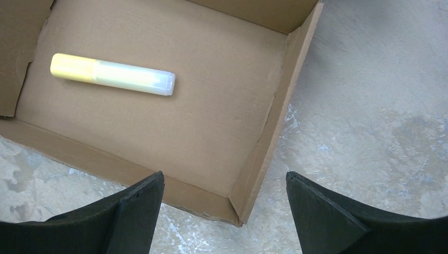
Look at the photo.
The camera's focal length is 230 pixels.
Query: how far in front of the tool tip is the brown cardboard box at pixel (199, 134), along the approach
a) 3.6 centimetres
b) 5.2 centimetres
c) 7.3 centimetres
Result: c)
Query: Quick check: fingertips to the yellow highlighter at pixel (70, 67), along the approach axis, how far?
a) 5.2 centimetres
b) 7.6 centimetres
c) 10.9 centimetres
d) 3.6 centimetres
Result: c)
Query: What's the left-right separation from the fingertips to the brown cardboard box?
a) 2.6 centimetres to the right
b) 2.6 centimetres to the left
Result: b)
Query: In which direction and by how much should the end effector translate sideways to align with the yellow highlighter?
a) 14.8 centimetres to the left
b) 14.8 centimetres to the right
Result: a)
